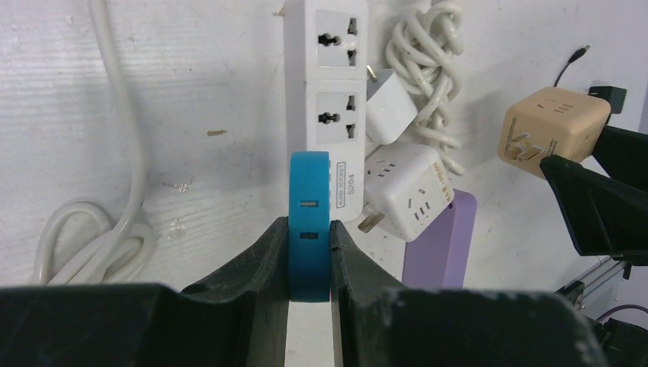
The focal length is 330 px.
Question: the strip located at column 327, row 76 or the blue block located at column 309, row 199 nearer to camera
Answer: the blue block

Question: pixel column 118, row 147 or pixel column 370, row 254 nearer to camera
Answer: pixel column 118, row 147

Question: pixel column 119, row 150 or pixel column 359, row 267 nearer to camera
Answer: pixel column 359, row 267

